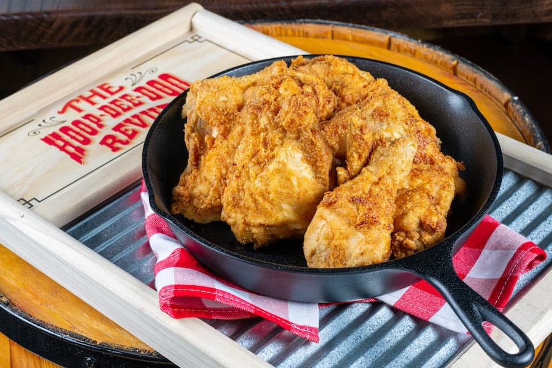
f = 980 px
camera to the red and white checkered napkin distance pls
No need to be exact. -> 29in.
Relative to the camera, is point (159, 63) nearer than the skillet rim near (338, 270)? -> No.
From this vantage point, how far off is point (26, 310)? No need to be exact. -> 31in.
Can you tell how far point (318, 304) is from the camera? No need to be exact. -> 30in.
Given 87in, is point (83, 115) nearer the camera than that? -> Yes.
